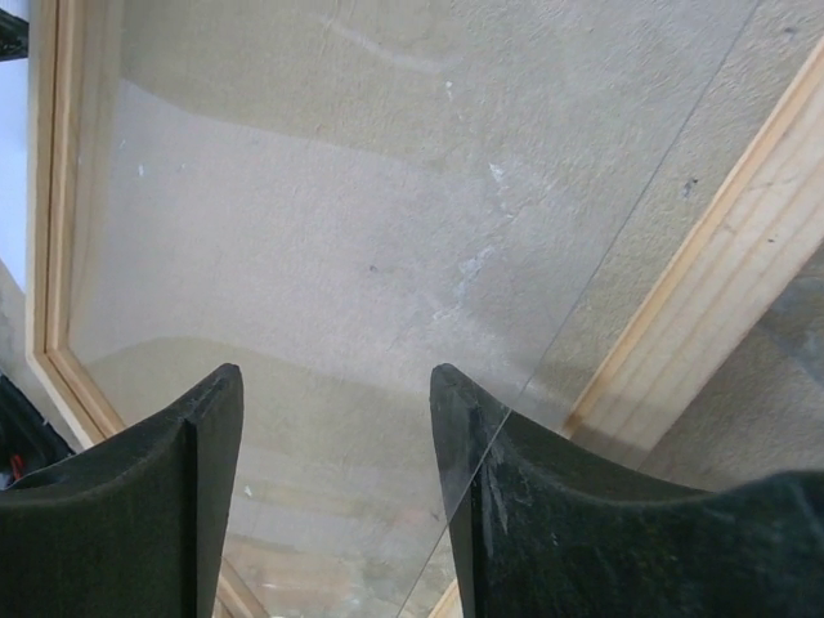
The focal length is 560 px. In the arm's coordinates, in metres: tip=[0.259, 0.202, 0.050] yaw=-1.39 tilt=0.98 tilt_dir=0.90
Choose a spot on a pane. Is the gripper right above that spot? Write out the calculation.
Pane: at (367, 168)
Going straight down, the gripper lands at: (425, 346)
Offset right in the picture ≈ -0.023 m
Offset up in the picture ≈ 0.055 m
Picture right, in the arm's axes = (cos(yaw), sin(yaw)) = (cos(-1.39), sin(-1.39)) = (0.180, -0.984)
Picture up, in the arm's axes = (-sin(yaw), cos(yaw)) = (0.984, 0.180)
Move = offset right × picture right + offset up × picture up = -0.023 × (0.180, -0.984) + 0.055 × (0.984, 0.180) = (0.050, 0.033) m
New position = tip + move = (0.259, 0.202) + (0.050, 0.033) = (0.309, 0.235) m
Length of the move = √(0.050² + 0.033²) = 0.060 m
Lined up (within 0.02 m)? 0.060 ≥ 0.02, so no
